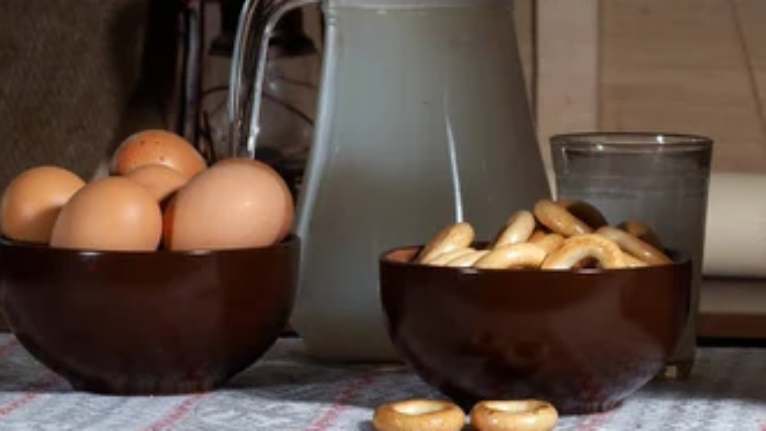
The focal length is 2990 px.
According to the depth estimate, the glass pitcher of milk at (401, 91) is 1.40 metres from the camera.
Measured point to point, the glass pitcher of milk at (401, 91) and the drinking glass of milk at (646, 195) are 0.13 metres apart.
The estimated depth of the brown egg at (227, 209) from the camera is 1.31 metres.
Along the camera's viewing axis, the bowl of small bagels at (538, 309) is 1.26 metres out.
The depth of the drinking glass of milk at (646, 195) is 1.38 metres.
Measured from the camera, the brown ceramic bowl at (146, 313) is 1.30 metres away.
